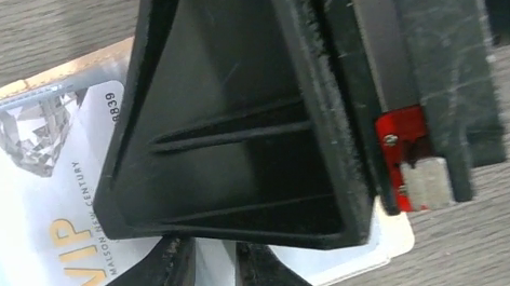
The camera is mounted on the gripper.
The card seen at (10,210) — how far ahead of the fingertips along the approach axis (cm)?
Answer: 0.6
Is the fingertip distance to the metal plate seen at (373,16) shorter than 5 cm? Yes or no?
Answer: no
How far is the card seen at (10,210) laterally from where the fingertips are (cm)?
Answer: 6.4 left
